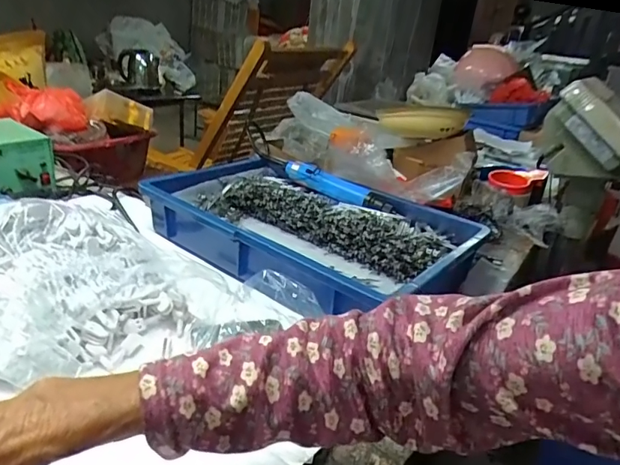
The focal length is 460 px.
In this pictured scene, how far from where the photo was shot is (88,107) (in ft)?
3.945

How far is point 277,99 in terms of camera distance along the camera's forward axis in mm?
1723

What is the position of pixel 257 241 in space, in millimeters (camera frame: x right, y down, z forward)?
(-63, 10, 559)

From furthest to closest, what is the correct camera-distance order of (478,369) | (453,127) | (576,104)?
(453,127) → (576,104) → (478,369)

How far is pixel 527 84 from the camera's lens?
1.597 m

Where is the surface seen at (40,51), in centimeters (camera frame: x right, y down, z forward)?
(-75.7, -50.9, 130.3)

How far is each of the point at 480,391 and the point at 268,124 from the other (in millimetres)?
1746

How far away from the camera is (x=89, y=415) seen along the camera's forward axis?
0.761 ft

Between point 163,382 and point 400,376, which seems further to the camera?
point 400,376

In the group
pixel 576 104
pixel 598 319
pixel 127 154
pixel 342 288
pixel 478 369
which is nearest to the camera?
pixel 598 319

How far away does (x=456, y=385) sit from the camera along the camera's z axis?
0.857 feet

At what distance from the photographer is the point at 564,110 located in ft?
2.210

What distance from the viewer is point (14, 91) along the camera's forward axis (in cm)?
115.5

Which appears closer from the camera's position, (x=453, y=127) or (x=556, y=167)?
(x=556, y=167)

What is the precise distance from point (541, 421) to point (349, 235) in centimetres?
45.0

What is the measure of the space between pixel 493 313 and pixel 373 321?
0.240 feet

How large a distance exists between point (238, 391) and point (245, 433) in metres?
0.029

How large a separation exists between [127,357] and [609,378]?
1.327ft

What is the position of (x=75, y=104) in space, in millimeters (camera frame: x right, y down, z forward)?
(-577, -314, 1140)

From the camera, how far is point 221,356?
27.3 centimetres

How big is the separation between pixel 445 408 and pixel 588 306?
9.2 cm

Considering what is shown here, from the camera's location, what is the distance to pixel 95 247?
0.513m
